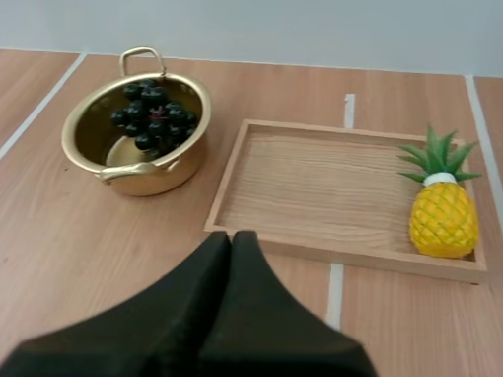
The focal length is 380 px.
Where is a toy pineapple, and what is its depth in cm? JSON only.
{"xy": [443, 224], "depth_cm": 32.1}
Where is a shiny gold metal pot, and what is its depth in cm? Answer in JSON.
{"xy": [94, 144], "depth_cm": 45.8}
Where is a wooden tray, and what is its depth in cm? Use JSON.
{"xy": [320, 191], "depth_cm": 41.8}
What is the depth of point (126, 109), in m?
0.451
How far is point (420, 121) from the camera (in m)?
0.491
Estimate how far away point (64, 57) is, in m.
0.643
